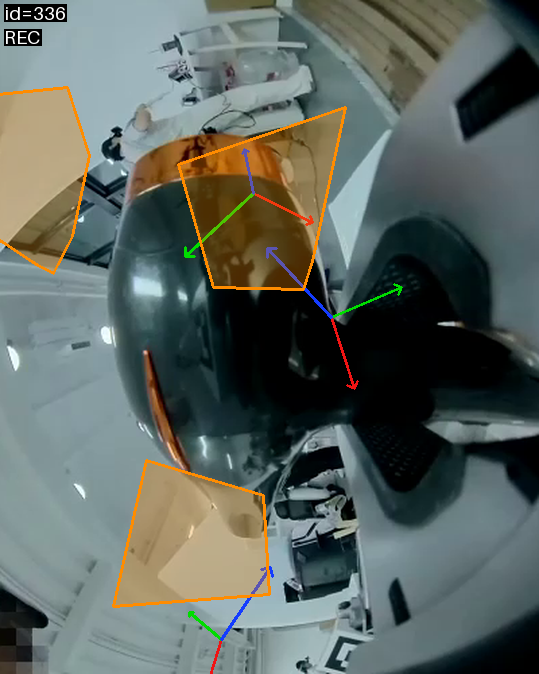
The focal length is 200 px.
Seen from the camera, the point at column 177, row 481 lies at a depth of 21.0 feet.
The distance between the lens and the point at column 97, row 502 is 9.4 feet.
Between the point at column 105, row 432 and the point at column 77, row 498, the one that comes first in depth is the point at column 77, row 498.
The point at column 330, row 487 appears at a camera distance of 6.2 feet.
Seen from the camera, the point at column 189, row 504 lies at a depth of 21.0 feet.
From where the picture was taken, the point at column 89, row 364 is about 14.7 feet away.
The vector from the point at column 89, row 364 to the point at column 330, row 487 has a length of 22.0 feet.
